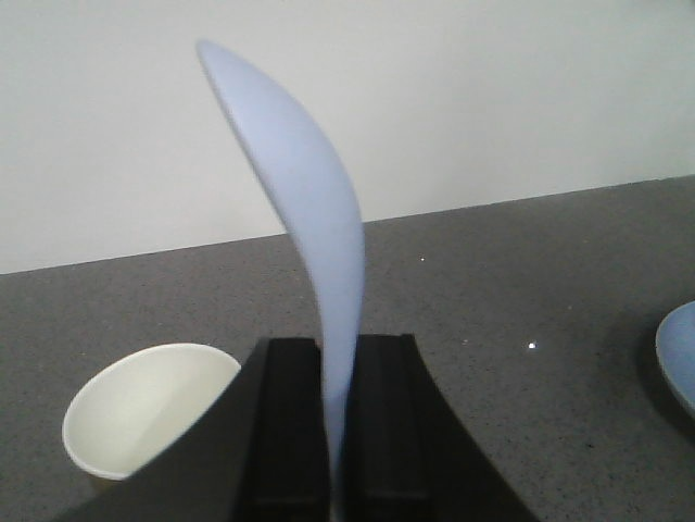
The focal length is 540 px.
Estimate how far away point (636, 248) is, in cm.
63.5
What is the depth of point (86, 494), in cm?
37.3
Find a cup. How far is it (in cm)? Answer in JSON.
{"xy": [142, 408], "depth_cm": 31.3}
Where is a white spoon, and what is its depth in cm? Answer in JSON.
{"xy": [310, 196], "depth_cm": 9.0}
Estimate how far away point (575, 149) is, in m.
0.754
